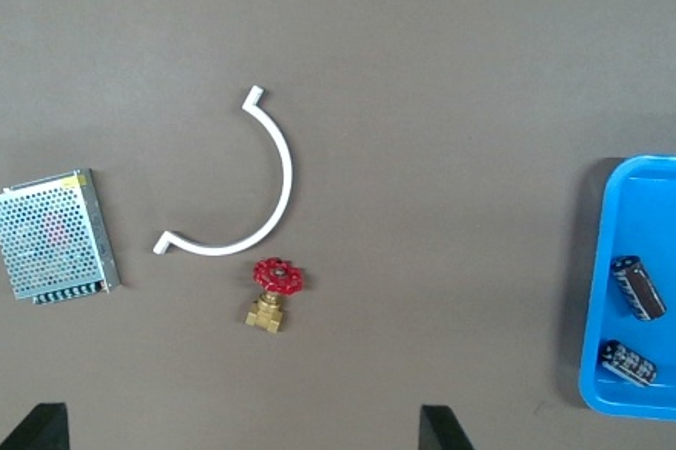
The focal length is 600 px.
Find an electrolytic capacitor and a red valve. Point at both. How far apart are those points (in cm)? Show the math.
Electrolytic capacitor: at (635, 283), depth ≈ 57.9 cm
Red valve: at (273, 274), depth ≈ 59.3 cm
Difference across the image ≈ 35.5 cm
Depth difference = 59.3 - 57.9 = 1.4 cm
Total distance = √(difference across the image² + depth difference²) = √(35.5² + 1.4²) = 35.5 cm
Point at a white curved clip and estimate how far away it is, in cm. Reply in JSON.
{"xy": [250, 106], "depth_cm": 58.6}
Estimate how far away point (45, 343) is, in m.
0.656
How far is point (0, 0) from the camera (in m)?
0.608
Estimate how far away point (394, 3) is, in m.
0.585
